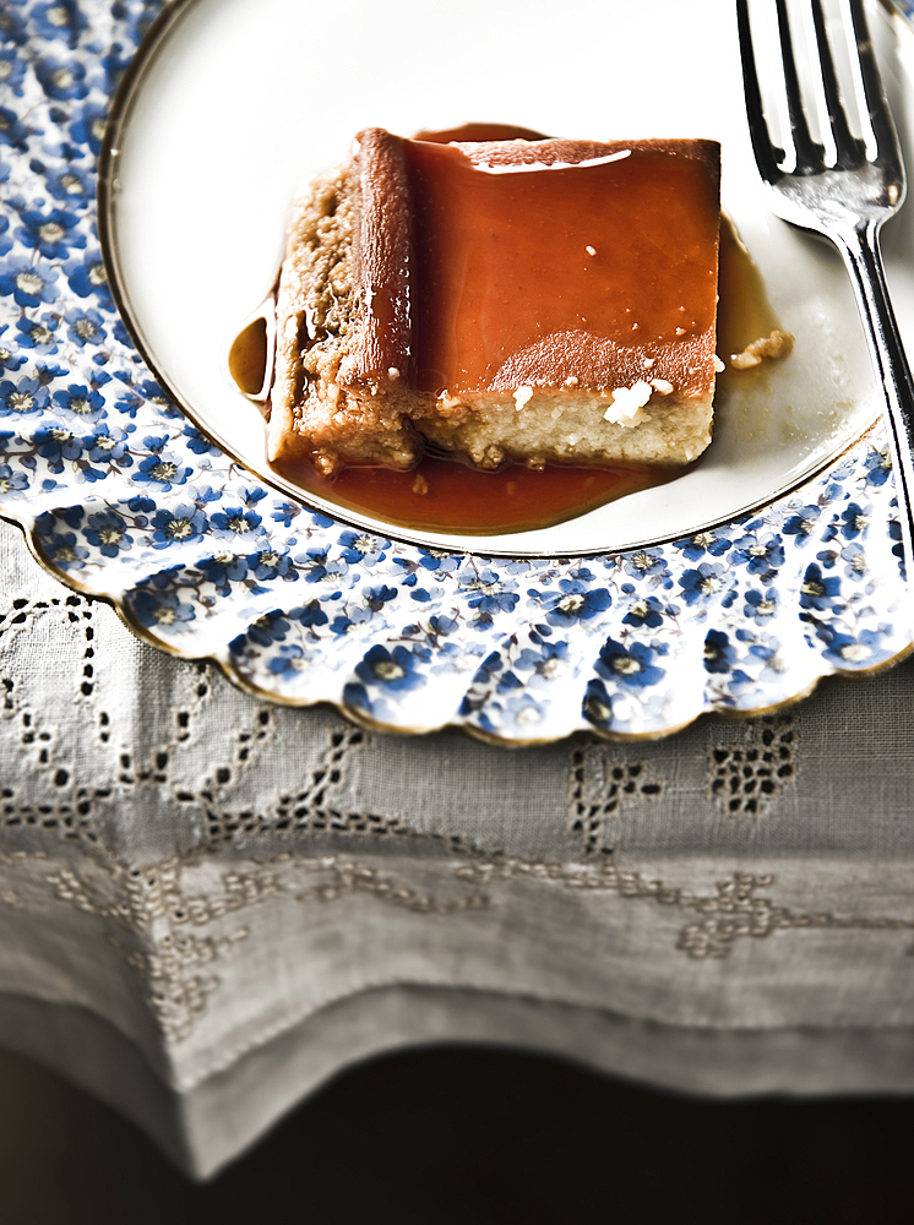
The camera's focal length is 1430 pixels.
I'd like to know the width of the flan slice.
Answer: Approximately 2.6 inches.
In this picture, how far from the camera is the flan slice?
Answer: Approximately 8.5 inches.
